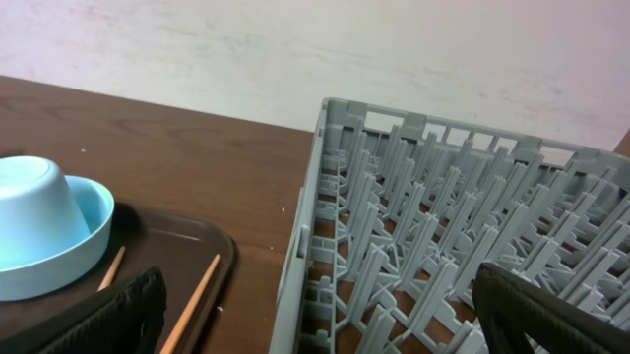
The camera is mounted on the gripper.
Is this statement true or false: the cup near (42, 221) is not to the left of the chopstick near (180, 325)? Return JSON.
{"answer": "false"}
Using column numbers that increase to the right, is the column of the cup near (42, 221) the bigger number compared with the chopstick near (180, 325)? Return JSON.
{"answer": "no"}
